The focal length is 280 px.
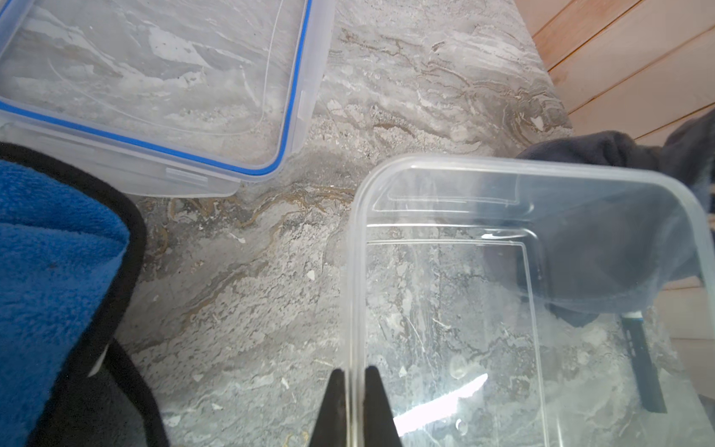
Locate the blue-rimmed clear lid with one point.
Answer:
(137, 47)

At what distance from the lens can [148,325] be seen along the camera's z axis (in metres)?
0.144

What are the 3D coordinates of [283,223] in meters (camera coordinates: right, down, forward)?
(-0.047, 0.000, 0.183)

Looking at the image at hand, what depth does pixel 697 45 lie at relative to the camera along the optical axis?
302 mm

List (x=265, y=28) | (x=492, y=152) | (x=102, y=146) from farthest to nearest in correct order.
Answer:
1. (x=492, y=152)
2. (x=265, y=28)
3. (x=102, y=146)

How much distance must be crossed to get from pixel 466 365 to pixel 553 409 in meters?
0.094

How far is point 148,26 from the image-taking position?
0.177 metres

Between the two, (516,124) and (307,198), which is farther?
(516,124)

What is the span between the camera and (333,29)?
23.7cm

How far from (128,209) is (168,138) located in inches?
2.32

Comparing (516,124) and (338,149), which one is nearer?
(338,149)

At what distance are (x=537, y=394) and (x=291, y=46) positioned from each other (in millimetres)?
321

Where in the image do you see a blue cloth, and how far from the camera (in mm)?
[27,267], 99 mm

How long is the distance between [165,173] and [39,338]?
3.63 inches

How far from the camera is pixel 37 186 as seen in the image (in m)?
0.112

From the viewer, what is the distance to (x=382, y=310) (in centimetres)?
19.5

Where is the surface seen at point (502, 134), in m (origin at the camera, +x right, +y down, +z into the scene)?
(0.150, -0.086, 0.292)

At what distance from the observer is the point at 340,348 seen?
0.584 feet

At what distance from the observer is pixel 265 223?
17.8 cm
